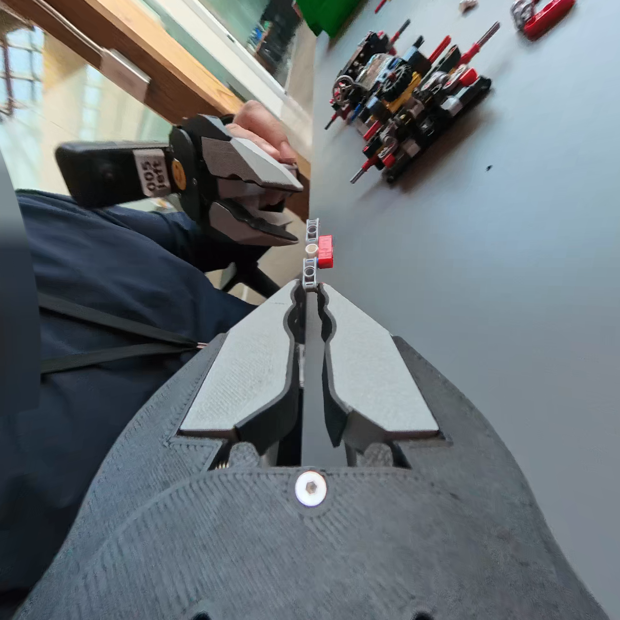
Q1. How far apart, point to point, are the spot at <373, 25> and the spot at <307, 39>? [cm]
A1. approx 545.2 cm

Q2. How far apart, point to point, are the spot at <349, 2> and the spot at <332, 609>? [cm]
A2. approx 82.1 cm

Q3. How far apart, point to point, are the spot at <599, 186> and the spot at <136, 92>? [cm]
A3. approx 121.4 cm

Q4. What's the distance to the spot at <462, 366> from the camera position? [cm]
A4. Looks like 12.8 cm.

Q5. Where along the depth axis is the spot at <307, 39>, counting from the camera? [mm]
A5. About 4199 mm from the camera.

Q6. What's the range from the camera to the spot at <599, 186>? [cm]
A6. Close to 11.3 cm.

